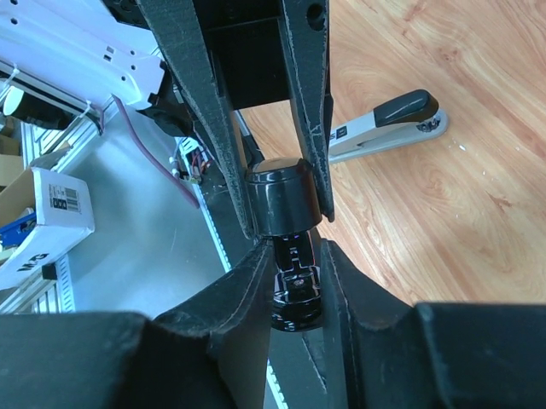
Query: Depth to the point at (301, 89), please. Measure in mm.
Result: around 143 millimetres
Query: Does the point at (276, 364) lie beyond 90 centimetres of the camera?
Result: no
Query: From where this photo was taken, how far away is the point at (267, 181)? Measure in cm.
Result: around 13.6 centimetres
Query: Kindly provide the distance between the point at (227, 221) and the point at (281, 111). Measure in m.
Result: around 0.185 metres
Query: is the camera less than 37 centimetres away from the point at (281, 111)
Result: no
